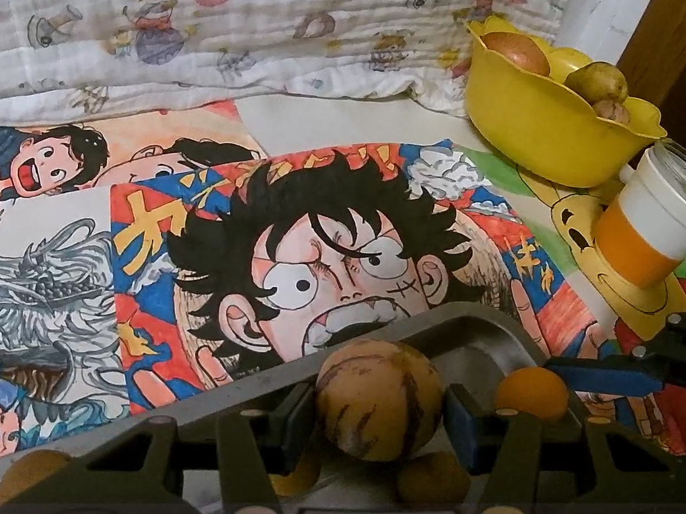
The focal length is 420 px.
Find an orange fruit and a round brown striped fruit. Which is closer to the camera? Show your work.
Orange fruit: pixel (533, 394), depth: about 17.6 cm
Round brown striped fruit: pixel (381, 397), depth: about 14.3 cm
Comparison: 14.3 < 17.6
Closer to the camera: round brown striped fruit
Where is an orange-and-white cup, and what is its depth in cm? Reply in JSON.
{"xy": [656, 221], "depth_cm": 26.0}
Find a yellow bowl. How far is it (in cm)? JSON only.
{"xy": [539, 138], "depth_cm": 31.0}
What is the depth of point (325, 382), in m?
0.15
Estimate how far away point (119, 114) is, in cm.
26.0
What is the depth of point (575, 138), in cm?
29.3
